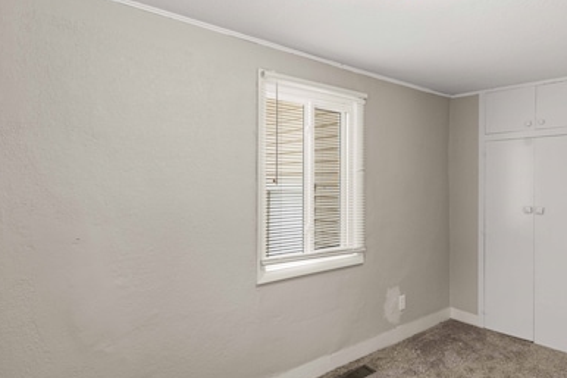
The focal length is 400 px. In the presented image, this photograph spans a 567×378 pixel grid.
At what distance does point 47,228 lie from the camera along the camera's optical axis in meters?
2.14

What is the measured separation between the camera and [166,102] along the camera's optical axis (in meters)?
2.44

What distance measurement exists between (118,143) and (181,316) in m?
1.04

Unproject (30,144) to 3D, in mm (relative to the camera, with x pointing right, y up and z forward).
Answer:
(-1132, 206, 2094)

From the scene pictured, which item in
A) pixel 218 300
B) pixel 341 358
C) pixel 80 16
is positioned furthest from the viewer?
pixel 341 358

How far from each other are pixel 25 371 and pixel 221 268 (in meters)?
1.00

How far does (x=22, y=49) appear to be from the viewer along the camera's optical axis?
6.79 ft

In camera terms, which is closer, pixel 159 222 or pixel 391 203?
pixel 159 222

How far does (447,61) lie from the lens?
9.63ft

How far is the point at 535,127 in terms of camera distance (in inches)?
132

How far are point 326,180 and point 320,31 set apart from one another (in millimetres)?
1174

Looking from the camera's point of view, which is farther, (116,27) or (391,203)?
(391,203)

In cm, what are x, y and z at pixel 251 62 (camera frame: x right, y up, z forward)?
(-19, 84, 273)

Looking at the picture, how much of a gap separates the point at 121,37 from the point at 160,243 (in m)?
1.13

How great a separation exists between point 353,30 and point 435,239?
2388mm

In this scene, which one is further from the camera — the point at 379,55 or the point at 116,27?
the point at 379,55

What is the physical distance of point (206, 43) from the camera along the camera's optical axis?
8.40 feet

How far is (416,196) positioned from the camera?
3746 mm

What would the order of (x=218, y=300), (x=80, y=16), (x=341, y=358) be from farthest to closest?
(x=341, y=358) > (x=218, y=300) > (x=80, y=16)

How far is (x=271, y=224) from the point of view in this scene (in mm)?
2915

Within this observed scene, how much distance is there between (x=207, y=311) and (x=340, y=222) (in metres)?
1.25

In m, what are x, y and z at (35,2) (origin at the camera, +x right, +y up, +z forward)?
(-1.12, 0.87, 2.09)

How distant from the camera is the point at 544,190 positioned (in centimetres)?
331
